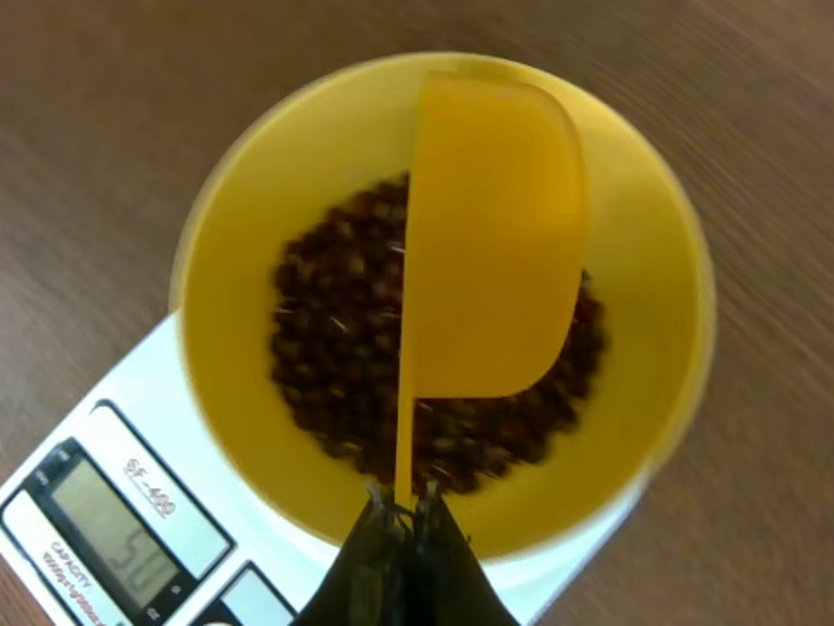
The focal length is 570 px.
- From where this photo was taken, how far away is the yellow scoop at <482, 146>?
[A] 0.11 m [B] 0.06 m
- A
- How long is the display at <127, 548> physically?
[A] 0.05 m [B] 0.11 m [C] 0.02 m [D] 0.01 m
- A
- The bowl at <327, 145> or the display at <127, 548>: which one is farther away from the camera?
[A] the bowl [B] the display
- B
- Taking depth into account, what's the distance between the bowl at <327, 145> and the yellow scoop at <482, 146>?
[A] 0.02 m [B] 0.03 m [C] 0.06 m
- C
